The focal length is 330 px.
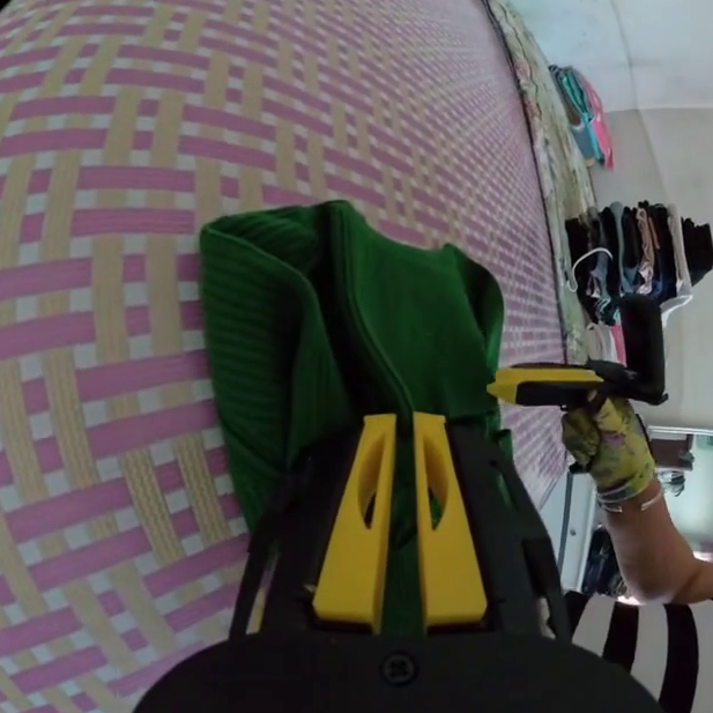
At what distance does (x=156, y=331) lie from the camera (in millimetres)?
120

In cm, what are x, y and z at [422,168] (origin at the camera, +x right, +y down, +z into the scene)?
(5.3, -17.6, 27.4)

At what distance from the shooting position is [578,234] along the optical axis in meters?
0.641

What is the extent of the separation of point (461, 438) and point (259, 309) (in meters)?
0.090

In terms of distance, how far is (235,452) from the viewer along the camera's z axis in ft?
0.436

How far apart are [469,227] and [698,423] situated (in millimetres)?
1896

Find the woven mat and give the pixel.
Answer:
(89, 197)

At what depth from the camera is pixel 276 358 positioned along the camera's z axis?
0.135 meters

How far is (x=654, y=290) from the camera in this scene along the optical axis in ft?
1.793

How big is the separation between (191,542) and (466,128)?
1.612ft

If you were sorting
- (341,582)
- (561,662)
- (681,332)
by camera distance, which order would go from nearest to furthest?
(561,662)
(341,582)
(681,332)

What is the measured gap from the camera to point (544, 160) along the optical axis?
2.044 ft

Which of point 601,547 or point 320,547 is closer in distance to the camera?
point 320,547

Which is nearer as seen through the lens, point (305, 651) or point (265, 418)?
point (305, 651)

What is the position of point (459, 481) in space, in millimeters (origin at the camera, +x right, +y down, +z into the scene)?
(29, 35, 84)

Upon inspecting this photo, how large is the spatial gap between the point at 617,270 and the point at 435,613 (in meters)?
0.830

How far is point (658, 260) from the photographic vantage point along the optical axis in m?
0.516

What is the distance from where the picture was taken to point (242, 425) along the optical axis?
13.3 centimetres

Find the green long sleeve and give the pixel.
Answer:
(366,336)
